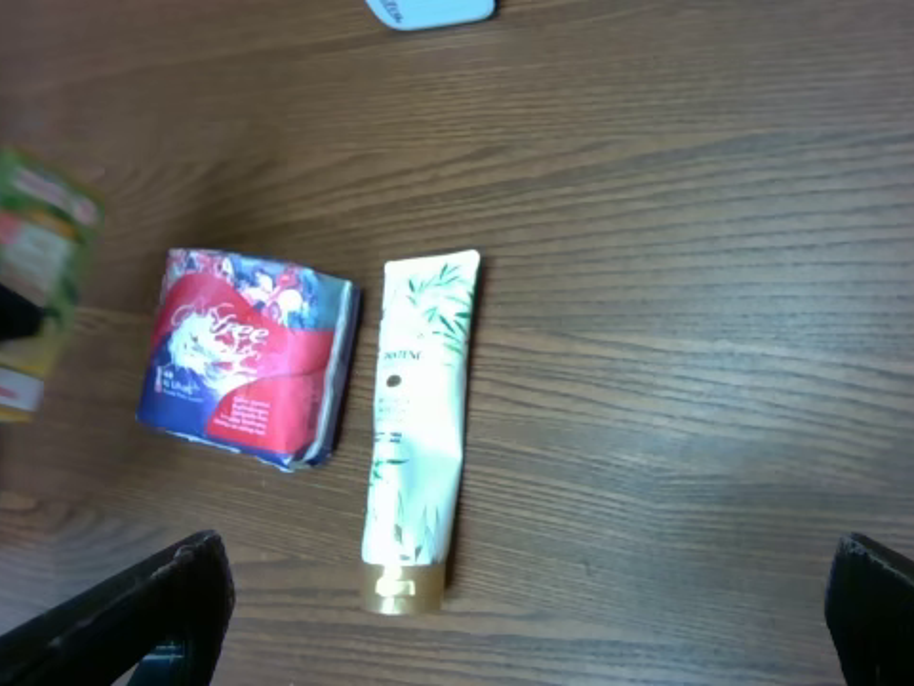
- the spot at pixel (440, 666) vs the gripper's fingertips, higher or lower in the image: lower
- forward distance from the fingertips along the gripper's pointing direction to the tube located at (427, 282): 29.1 centimeters
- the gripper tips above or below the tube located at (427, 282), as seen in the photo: below
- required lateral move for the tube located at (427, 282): left
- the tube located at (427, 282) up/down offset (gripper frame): 5.6 centimeters down
